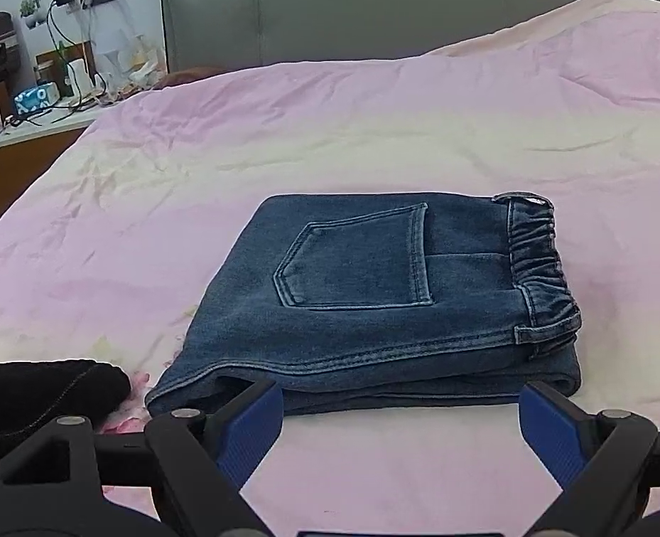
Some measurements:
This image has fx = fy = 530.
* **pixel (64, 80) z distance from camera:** 1546 mm
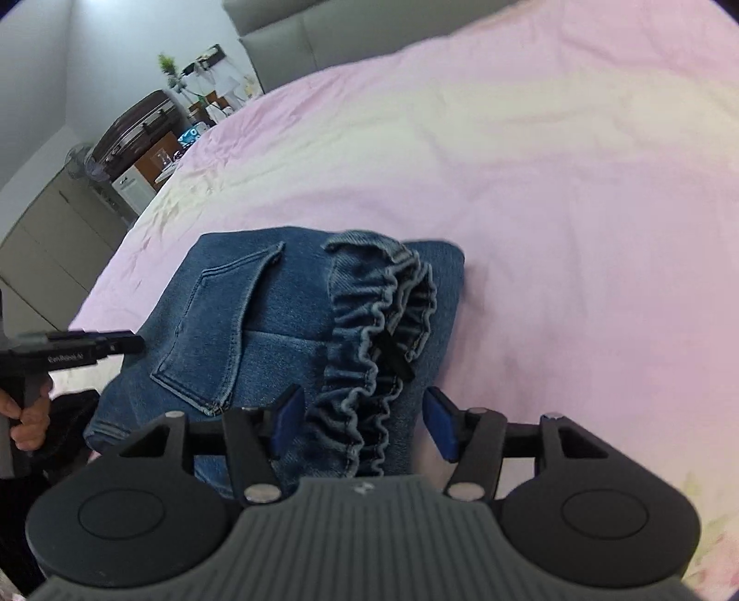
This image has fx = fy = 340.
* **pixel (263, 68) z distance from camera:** 939 mm
